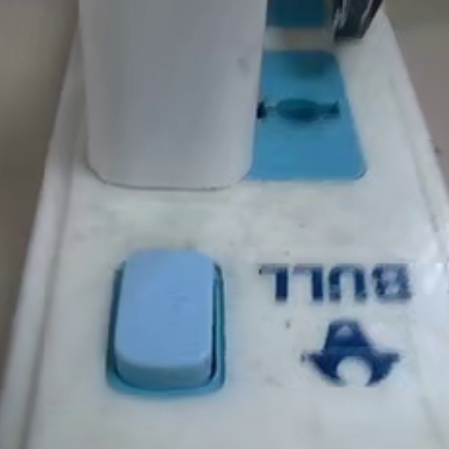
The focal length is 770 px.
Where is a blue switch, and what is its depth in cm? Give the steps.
Location: (165, 347)
Edges: (113, 321), (221, 321)
Span in the image = 221 - 113 = 108 px
True span ≈ 1.3 cm
Depth = focal length × true span / span in the image = 770 × 1.3 / 108 = 9.3 cm
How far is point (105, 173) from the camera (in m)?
0.11
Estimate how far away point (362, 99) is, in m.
0.12
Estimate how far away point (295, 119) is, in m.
0.12
